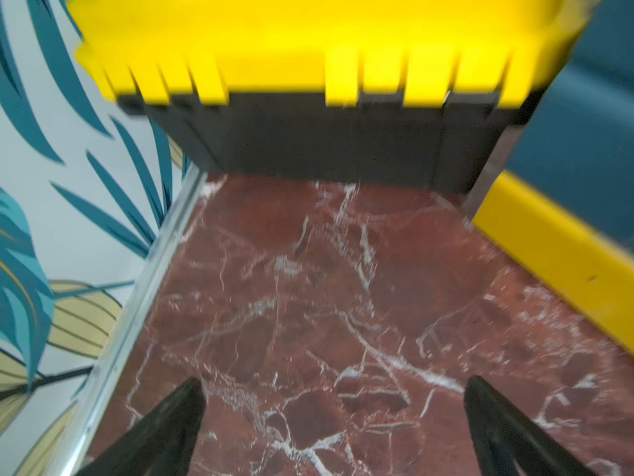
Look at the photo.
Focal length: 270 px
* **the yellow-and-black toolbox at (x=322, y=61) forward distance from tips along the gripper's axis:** 5.3 in
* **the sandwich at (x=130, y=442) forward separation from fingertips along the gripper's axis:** not in this picture
